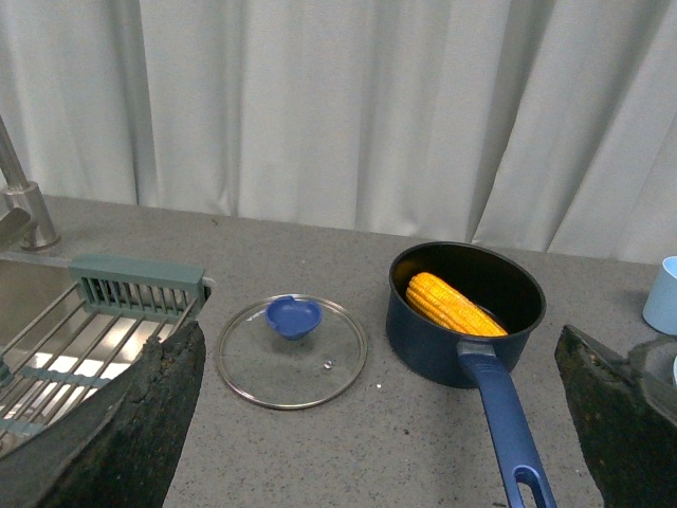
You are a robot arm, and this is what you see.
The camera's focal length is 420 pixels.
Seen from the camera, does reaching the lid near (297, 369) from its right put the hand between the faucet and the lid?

no

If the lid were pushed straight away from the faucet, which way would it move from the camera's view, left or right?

right

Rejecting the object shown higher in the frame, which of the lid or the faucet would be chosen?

the lid

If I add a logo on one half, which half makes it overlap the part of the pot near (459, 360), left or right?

right

